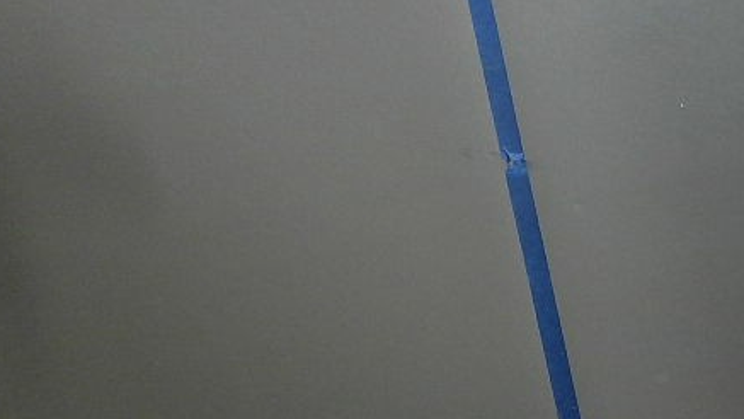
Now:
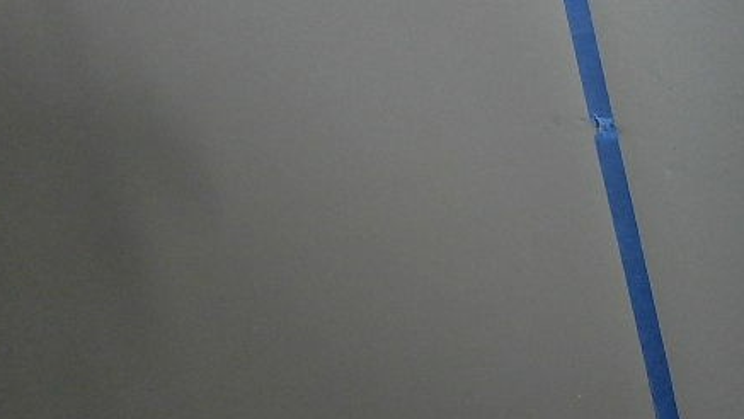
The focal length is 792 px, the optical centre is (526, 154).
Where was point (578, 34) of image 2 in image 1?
[489, 71]
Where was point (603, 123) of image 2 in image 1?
[513, 158]
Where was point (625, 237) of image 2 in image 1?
[535, 270]
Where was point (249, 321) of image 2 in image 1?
[151, 356]
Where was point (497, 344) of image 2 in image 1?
[407, 377]
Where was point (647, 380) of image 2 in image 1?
[556, 411]
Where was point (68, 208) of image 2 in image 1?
out of view
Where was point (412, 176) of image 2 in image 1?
[323, 209]
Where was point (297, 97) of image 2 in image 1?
[204, 129]
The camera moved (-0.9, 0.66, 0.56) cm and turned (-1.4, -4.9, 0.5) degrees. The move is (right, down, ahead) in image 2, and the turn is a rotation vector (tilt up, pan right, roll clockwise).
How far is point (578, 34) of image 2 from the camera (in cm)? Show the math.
Same point in image 1: (489, 71)
Lens distortion: small
Without the rotation = (489, 71) rotated by (1.4, 4.9, -0.5) degrees = (556, 51)
Shift in x = 556 - 578 = -22 px
Pixels from centre = 556 - 526 = 30 px
Depth = (focal length × move right - pixels from centre × move ahead) / shift = (792 × (-0.9) - 30 × 0.56) / (-22) = (-712.8 - 16.8) / (-22) = -729.6 / (-22) = 33.2 cm
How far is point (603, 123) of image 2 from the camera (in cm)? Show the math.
Same point in image 1: (513, 158)
Lens distortion: small
Without the rotation = (513, 158) rotated by (1.4, 4.9, -0.5) degrees = (581, 138)
Shift in x = 581 - 603 = -22 px
Pixels from centre = 581 - 526 = 55 px
Depth = (focal length × move right - pixels from centre × move ahead) / shift = (792 × (-0.9) - 55 × 0.56) / (-22) = (-712.8 - 30.8) / (-22) = -743.6 / (-22) = 33.8 cm
